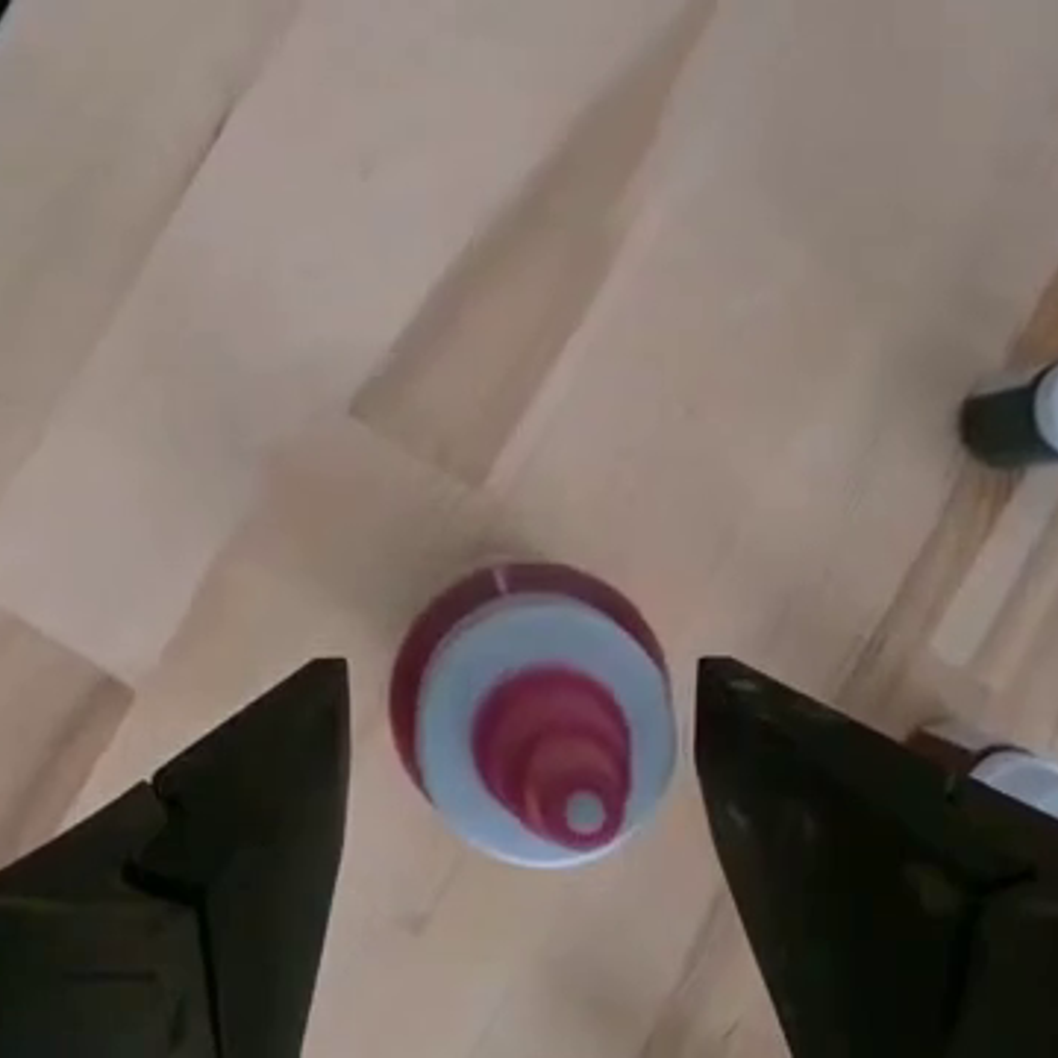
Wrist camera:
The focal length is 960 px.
Any idea how wide the cap located at (x=536, y=715) is? Tell me briefly. -> Approximately 0.015 metres.
